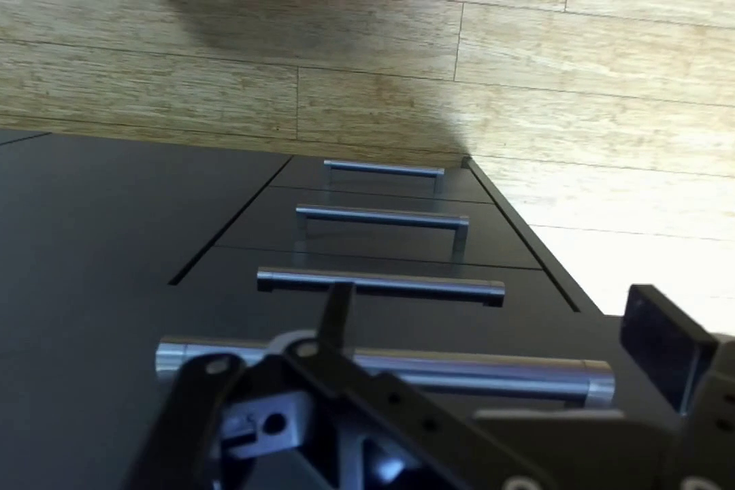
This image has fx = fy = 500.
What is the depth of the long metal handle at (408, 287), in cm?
34.5
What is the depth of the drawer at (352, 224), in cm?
56.4
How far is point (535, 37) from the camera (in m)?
0.945
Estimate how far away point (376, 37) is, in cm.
94.2
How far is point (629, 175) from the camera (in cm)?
104.5
